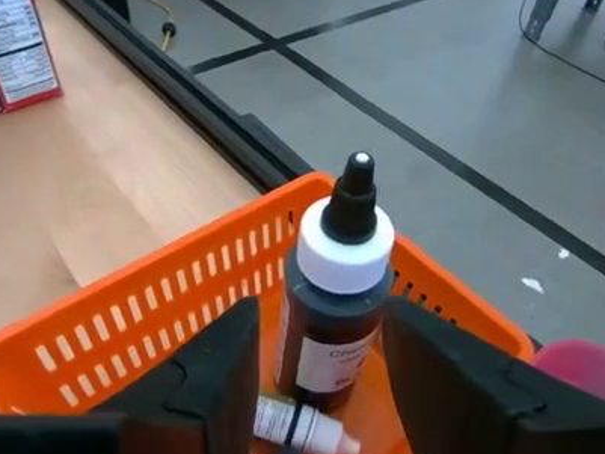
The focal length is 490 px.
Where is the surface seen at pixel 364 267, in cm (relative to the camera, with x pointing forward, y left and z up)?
(13.4, -1.7, -1.1)

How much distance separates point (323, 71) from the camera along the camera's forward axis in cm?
203.8

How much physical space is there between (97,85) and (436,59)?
81.28 inches

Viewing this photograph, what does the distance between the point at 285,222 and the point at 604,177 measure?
71.23 inches

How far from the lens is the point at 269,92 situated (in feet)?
6.219

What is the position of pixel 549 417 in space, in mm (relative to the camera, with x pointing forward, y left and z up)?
(58, -29, -22)

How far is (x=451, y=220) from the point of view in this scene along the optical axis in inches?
58.81

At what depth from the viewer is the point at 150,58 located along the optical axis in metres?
0.354

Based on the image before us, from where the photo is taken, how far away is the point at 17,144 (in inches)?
11.83

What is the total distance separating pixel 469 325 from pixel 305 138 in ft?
5.180

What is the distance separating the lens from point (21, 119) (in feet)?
1.041

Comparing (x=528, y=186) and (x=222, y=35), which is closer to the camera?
(x=528, y=186)

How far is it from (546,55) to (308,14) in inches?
43.89

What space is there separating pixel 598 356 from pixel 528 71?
2299mm

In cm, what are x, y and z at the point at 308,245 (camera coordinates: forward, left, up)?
(13.8, -0.1, -0.5)

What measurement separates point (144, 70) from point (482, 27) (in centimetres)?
243.3

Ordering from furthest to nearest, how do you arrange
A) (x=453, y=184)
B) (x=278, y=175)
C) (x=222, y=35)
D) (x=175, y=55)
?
(x=222, y=35)
(x=175, y=55)
(x=453, y=184)
(x=278, y=175)

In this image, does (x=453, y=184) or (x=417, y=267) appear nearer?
(x=417, y=267)

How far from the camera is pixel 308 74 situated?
2.011m

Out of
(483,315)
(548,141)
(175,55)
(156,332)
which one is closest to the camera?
(483,315)

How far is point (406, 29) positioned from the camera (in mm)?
2348

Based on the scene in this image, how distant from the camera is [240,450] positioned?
79mm

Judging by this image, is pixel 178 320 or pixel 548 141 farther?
pixel 548 141
